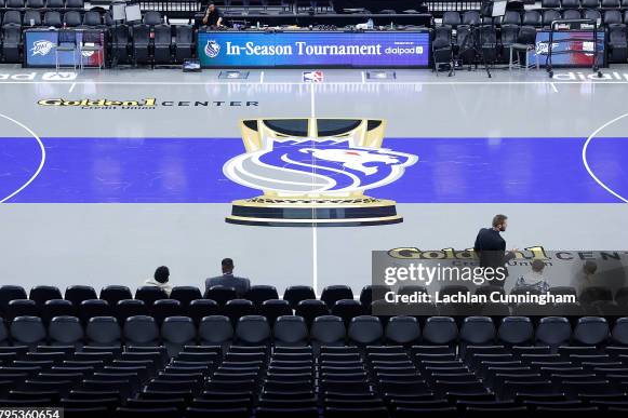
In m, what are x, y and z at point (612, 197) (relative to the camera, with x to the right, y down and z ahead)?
(6.11, -0.24, 25.07)

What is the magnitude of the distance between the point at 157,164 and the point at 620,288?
12646mm

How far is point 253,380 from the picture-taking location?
13780mm

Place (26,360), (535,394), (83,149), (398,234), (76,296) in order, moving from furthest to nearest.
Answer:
(83,149) > (398,234) > (76,296) > (26,360) > (535,394)

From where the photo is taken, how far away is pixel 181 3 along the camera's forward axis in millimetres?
43091

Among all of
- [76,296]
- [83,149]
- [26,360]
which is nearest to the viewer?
[26,360]

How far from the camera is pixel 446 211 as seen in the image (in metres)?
24.3

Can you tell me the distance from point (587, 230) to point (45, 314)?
419 inches

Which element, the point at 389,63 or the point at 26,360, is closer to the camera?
the point at 26,360

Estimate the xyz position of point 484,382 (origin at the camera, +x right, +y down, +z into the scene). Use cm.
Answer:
(205, 209, 1469)

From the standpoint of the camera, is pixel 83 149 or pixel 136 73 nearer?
pixel 83 149

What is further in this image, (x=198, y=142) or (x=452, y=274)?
(x=198, y=142)

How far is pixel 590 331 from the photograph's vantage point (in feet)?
55.1

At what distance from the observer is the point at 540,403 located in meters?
12.2

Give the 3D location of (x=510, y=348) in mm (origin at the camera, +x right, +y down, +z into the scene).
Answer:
(2647, 1876, 16456)

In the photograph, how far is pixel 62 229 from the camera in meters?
23.1

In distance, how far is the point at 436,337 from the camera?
16955 mm

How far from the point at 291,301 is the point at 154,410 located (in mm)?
6644

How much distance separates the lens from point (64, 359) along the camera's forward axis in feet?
49.7

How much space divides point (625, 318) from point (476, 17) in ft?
80.3

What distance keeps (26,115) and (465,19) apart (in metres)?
15.5

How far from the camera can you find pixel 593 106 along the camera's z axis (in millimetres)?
32730

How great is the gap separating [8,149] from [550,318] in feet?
51.8
